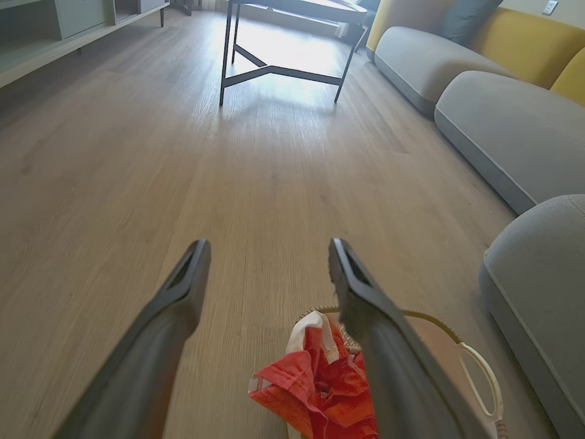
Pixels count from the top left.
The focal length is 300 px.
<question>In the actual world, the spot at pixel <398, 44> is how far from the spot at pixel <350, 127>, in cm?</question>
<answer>around 116 cm</answer>
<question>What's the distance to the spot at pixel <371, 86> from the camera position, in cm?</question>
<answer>around 205 cm</answer>
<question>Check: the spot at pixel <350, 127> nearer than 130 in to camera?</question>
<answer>yes</answer>
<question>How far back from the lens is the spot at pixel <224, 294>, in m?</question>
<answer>around 0.64 m</answer>
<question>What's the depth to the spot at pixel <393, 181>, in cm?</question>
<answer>around 116 cm</answer>
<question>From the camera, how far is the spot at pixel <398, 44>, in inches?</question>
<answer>around 83 in</answer>
